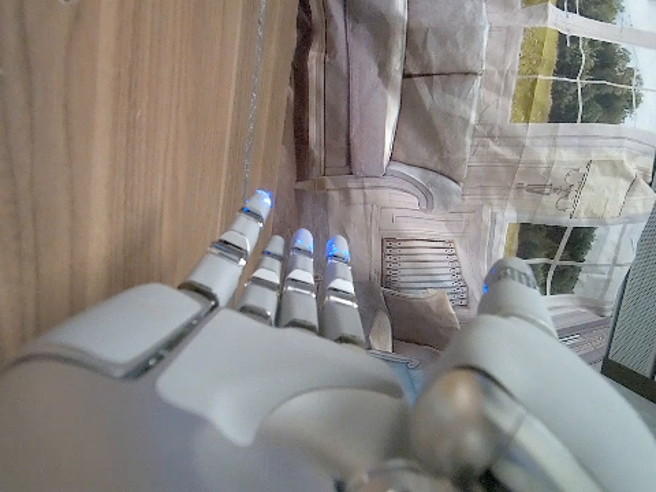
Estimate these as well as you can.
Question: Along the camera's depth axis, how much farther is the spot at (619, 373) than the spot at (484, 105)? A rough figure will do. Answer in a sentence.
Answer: The distance from the camera to the spot at (619, 373) minus the distance to the spot at (484, 105) comes out to 72 cm.

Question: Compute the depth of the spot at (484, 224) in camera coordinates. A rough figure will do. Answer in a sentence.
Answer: The spot at (484, 224) has a depth from the camera of 67 cm.

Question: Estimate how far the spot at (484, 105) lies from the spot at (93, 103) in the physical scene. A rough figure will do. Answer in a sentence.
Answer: Measured point to point, the spot at (93, 103) and the spot at (484, 105) are 65 cm apart.

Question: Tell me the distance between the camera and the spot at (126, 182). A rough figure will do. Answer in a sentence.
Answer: From the lens, the spot at (126, 182) is about 17 cm away.

